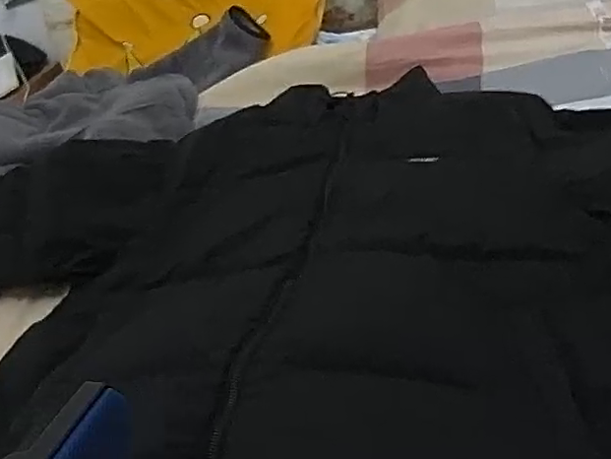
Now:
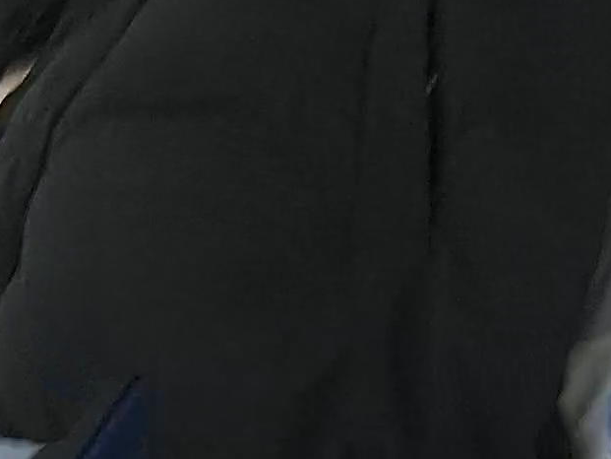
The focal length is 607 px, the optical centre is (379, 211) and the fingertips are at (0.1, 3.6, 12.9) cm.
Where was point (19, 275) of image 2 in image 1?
out of view
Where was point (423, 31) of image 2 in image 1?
[556, 352]
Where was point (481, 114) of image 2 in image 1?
out of view
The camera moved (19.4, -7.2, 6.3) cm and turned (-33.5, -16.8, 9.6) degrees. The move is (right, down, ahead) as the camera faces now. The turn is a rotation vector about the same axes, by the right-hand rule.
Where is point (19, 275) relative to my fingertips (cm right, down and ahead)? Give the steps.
Match in image 1: out of view, so can't triangulate
Estimated depth ≈ 24.6 cm
Right of the camera ≈ -16.8 cm
Down from the camera ≈ 3.0 cm
Offset = (right, down, depth) - fingertips = (-16.8, 3.0, 24.6) - (0.1, 3.6, 12.9) = (-16.9, -0.6, 11.7) cm
Would closing now pinch that exact spot? no
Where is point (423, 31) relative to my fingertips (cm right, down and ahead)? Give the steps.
Match in image 1: (556, 352)
Lens distortion: small
Corrected for the turn = (556, 352) rotated by (33.5, 16.8, -9.6) degrees = (789, -81)
Parallax in x = 789 - 423 = 366 px
Pixels from centre = 789 - 379 = 410 px
Depth = (focal length * move right - pixels from centre * move ahead) / parallax = (607 * 19.4 - 410 * 6.3) / 366 = (11775.8 - 2583) / 366 = 9192.8 / 366 = 25.1 cm
Right of the camera ≈ 1.9 cm
Down from the camera ≈ -7.8 cm
Offset = (right, down, depth) - fingertips = (1.9, -7.8, 25.1) - (0.1, 3.6, 12.9) = (1.8, -11.4, 12.2) cm
Would closing now pinch that exact spot? no
